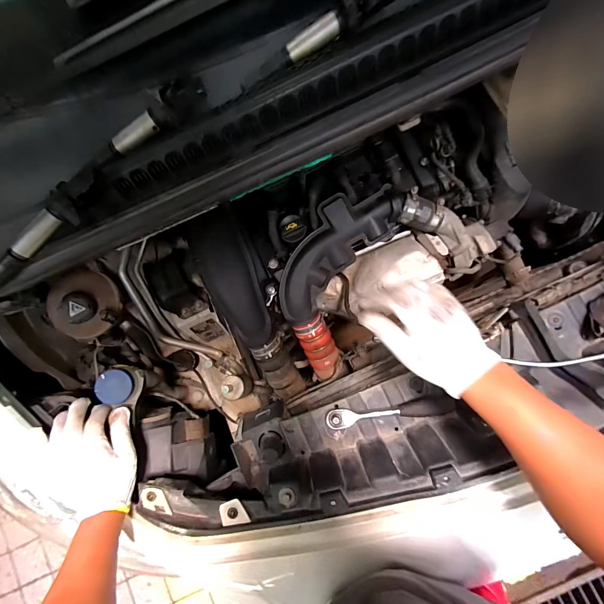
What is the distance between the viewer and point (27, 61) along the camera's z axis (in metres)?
0.36

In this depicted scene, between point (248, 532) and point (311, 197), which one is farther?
point (311, 197)

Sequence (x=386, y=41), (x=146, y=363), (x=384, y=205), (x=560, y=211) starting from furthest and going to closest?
(x=146, y=363), (x=560, y=211), (x=384, y=205), (x=386, y=41)

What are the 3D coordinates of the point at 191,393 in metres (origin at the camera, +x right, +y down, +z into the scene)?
(-0.291, 0.242, 0.825)

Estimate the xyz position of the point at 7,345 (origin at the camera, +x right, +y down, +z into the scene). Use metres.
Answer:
(-0.511, 0.076, 0.542)

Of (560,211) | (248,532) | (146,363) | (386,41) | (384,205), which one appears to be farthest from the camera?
(146,363)

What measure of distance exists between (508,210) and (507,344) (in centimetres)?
25.5

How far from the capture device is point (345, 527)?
439mm

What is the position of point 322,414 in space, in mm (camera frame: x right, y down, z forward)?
(33, 184, 511)

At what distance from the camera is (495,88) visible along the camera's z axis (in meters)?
0.45

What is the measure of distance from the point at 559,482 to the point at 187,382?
75.8 centimetres

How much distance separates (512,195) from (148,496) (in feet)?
2.63

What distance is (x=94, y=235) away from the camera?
0.39 meters

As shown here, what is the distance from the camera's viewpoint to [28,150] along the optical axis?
15.17 inches

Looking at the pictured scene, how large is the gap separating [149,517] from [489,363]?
0.53 metres

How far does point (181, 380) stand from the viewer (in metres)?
0.81

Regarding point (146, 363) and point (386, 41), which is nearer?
point (386, 41)

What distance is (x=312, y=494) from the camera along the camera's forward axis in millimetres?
455

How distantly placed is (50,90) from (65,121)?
0.109 ft

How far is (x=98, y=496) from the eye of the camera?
469 mm

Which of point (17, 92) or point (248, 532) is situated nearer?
point (17, 92)

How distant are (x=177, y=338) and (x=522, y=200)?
82.0 centimetres

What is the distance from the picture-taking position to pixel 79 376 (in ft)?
2.12
